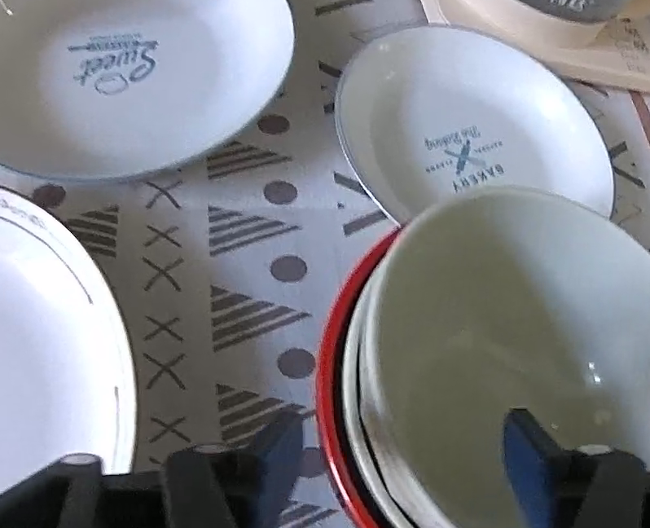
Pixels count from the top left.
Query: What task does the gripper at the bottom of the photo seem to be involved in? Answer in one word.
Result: Stacking
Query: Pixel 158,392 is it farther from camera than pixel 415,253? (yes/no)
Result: Yes.
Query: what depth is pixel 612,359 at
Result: It's 227 mm away.
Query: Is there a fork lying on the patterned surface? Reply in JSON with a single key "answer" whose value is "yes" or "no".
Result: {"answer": "no"}
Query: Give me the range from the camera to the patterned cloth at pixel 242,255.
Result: Approximately 295 mm.
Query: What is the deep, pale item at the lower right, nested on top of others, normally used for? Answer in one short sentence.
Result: It is normally used for holding food.
